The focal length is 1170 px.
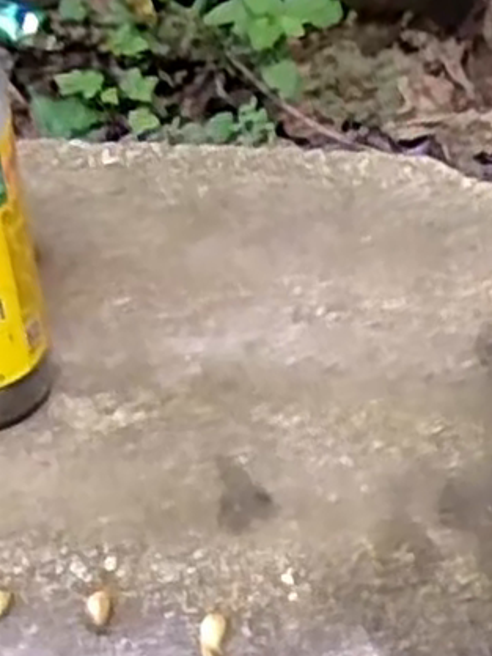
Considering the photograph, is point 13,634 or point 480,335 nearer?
point 13,634

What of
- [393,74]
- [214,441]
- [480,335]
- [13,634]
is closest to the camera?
[13,634]

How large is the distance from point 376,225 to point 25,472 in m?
0.27

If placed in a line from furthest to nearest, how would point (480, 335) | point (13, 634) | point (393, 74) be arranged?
point (393, 74) → point (480, 335) → point (13, 634)

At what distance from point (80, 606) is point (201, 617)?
55 mm

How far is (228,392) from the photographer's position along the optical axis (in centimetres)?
60.6

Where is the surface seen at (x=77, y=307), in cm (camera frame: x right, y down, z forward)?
(-9.3, -1.1, 65.3)

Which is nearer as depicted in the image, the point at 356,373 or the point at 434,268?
the point at 356,373

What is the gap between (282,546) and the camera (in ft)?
1.77

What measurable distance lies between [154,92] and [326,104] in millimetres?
311

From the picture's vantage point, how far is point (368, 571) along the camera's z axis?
1.755 feet

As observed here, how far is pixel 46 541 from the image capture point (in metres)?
0.55

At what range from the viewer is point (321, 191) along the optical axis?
724 mm

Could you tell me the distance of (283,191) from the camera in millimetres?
719

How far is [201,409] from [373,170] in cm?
21.5

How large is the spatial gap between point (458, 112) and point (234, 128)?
39.6 centimetres

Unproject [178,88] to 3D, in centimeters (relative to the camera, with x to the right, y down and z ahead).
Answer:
(-8.9, -31.0, 158.2)

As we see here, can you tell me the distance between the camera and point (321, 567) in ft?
1.76

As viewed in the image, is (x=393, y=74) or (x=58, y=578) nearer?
(x=58, y=578)

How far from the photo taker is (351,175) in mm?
734

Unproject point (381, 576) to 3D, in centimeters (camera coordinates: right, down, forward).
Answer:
(6.2, 11.4, 53.2)

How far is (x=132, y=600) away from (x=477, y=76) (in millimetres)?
1462

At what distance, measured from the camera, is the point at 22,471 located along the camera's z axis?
0.57m
